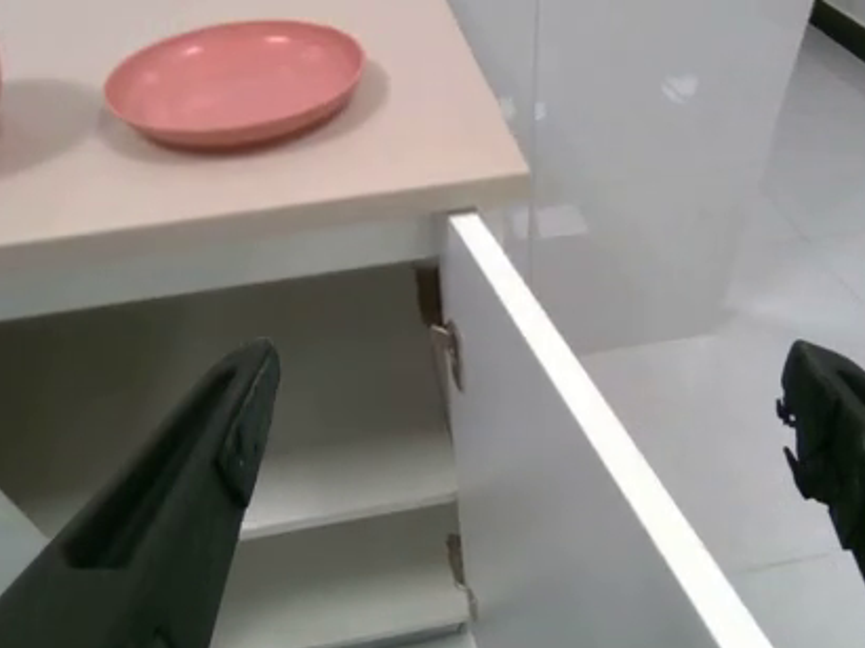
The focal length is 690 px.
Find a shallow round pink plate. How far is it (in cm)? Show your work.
Pixel: (232, 85)
Edges: (112, 109), (362, 59)
Size in the image = √((362 - 112)² + (109 - 59)²) = 255 px
Real size ≈ 16.0 cm
Distance from the camera = focal length · real size / size in the image = 690 · 16.0 / 255 = 43.3 cm
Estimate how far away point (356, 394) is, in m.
0.737
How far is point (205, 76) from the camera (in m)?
0.474
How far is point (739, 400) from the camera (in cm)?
124.3
